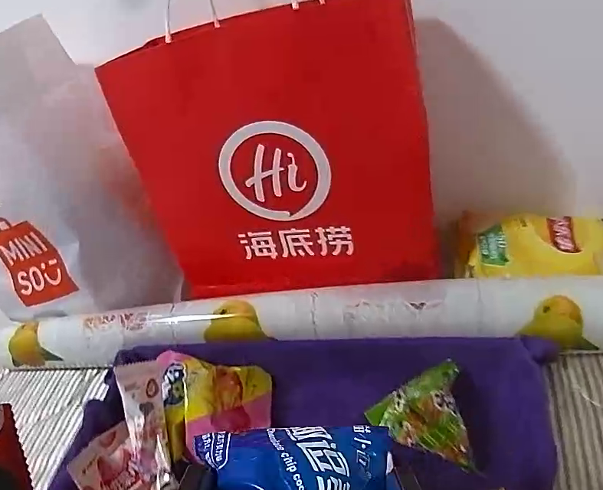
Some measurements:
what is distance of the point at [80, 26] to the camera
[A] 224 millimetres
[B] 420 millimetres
B
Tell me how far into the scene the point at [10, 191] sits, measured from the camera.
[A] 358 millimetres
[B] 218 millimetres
A
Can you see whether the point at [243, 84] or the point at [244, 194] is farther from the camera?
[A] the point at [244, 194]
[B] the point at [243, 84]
A
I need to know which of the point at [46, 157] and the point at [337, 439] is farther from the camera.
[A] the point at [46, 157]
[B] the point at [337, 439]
A
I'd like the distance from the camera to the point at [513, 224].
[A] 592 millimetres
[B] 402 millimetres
B
